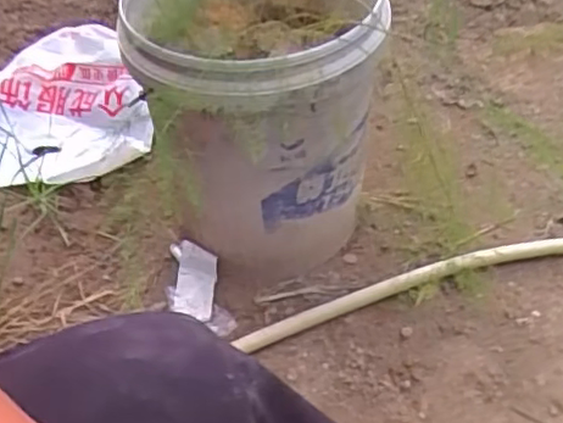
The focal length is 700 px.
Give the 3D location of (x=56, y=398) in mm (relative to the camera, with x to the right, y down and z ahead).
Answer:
(-101, 84, 313)

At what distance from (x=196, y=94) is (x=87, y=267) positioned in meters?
0.403

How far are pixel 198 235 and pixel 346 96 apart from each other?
310 millimetres

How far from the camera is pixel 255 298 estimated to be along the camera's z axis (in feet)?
2.989

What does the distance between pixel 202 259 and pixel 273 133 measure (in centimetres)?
27.5

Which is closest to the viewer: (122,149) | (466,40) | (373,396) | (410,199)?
(373,396)

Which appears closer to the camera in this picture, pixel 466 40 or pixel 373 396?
pixel 373 396

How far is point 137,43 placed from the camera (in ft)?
2.506

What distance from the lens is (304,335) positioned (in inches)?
34.82

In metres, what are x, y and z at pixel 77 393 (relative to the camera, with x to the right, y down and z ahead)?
(-0.092, 0.082, 0.313)

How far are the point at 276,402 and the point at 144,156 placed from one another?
73.6 centimetres

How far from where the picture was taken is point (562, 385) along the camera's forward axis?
2.698ft

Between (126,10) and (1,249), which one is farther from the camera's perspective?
(1,249)

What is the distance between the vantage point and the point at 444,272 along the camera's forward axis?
92.1 cm

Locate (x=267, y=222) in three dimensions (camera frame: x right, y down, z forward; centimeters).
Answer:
(-1.8, 1.4, 87.4)

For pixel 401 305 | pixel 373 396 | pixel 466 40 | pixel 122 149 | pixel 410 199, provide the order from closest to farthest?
pixel 373 396, pixel 401 305, pixel 410 199, pixel 122 149, pixel 466 40

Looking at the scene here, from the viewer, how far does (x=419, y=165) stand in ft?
3.408

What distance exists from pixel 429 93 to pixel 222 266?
0.477m

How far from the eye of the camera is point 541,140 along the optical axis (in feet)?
3.580

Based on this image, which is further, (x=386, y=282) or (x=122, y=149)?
(x=122, y=149)

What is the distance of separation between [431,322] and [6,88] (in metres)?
0.836

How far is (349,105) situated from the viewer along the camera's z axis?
0.749 meters

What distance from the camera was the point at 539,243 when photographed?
0.943 m
